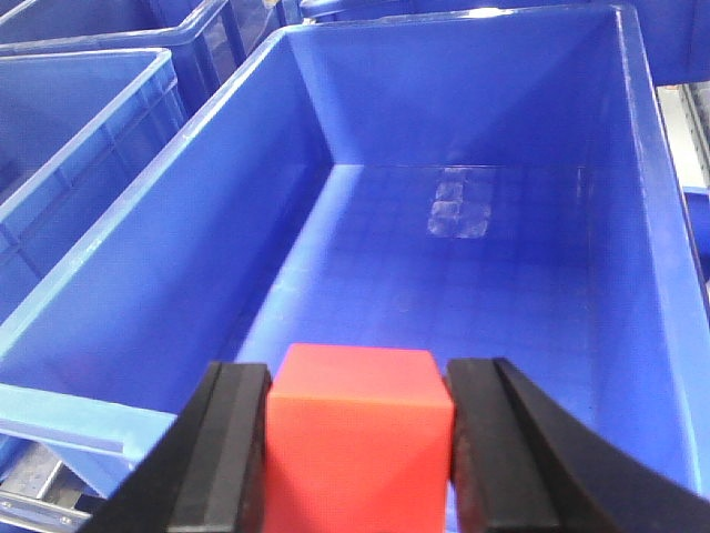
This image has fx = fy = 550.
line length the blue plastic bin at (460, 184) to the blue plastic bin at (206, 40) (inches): 14
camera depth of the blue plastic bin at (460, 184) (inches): 24
